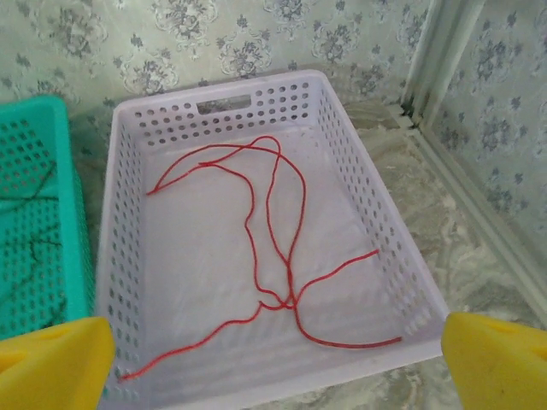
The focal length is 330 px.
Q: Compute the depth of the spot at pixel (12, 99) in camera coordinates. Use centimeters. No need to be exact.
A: 37
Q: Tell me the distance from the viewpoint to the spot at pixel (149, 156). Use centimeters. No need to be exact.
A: 44
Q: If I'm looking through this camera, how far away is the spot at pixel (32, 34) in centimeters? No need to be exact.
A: 33
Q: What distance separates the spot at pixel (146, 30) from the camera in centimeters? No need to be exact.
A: 35
